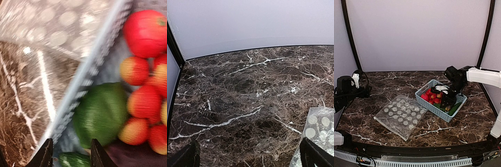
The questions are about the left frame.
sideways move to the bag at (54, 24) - left by 3.2 centimeters
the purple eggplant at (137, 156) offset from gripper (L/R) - right by 7.8 centimeters
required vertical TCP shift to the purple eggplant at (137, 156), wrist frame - down by 3.8 centimeters
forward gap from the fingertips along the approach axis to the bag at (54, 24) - 15.4 centimeters
